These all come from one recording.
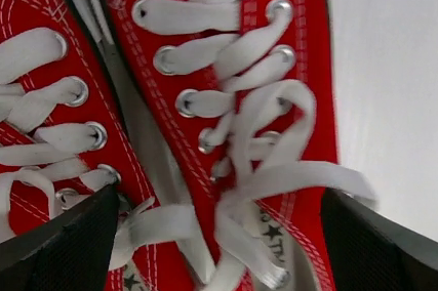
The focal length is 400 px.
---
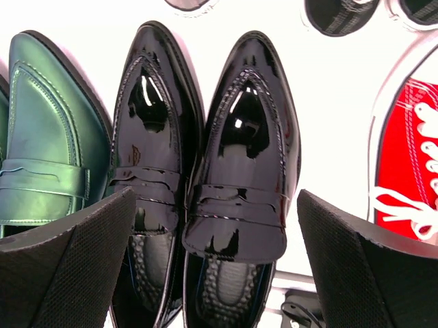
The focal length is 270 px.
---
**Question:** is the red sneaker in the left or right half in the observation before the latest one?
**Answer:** Left.

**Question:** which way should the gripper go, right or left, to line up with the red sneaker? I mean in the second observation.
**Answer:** Right.

